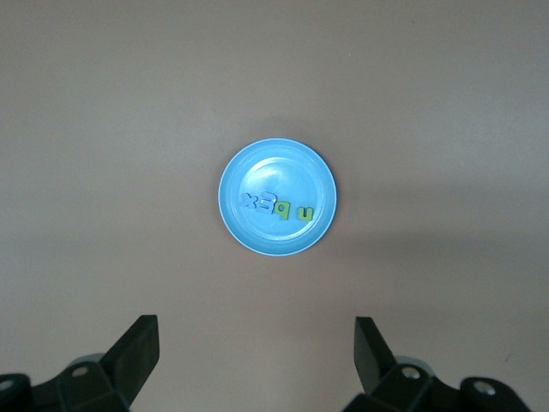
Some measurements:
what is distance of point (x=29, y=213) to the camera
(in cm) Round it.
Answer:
63
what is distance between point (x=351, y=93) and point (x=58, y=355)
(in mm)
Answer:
757
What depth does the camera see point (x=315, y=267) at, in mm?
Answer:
598
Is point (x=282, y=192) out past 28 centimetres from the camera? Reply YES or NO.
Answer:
YES.
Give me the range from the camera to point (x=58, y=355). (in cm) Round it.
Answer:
67
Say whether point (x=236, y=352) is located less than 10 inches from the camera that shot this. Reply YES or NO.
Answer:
NO.
